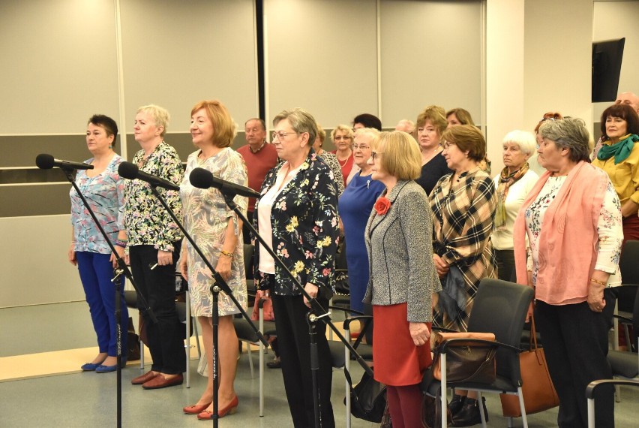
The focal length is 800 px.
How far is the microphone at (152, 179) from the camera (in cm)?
323.8
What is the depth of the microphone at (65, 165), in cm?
368.4
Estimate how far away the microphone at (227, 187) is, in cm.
285.2
